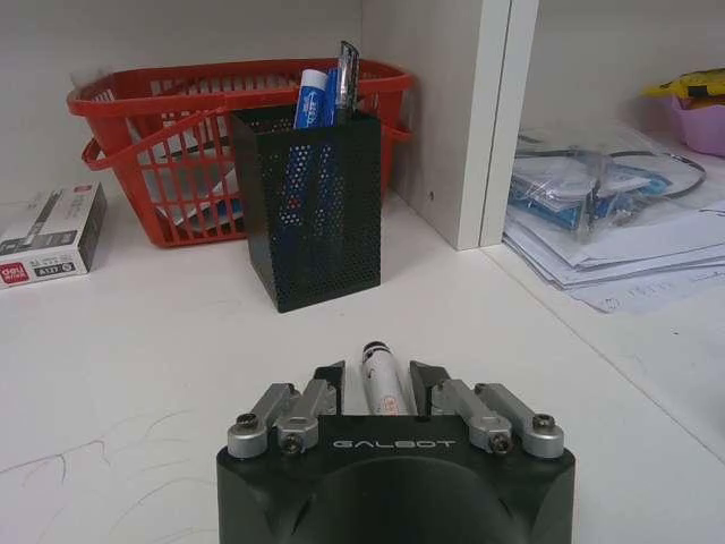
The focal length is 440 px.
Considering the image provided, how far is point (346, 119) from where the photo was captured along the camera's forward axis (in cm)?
26.4

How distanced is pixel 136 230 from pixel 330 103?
21.8 cm

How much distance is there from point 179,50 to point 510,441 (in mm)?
451

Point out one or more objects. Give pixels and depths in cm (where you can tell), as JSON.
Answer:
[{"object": "black mesh pen holder", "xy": [315, 205]}, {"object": "red basket", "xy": [147, 113], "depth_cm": 27.7}, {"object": "white pen", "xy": [381, 381], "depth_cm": 20.5}]

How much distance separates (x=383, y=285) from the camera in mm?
298

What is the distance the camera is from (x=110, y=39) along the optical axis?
401 mm

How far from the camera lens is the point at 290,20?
1.428 ft

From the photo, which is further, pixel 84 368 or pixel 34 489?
pixel 84 368

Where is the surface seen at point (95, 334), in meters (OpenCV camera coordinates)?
(-0.155, 0.035, 0.261)

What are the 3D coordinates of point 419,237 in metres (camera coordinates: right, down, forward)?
(0.050, -0.031, 0.355)

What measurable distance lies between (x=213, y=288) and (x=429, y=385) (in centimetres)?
17.9

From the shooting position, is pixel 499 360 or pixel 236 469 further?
pixel 499 360

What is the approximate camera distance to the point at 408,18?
349mm

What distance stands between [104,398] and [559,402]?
0.22 meters

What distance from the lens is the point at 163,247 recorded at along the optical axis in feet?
1.14

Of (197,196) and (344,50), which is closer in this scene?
(344,50)

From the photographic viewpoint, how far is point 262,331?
26.0cm

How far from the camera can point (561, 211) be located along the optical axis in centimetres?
33.0
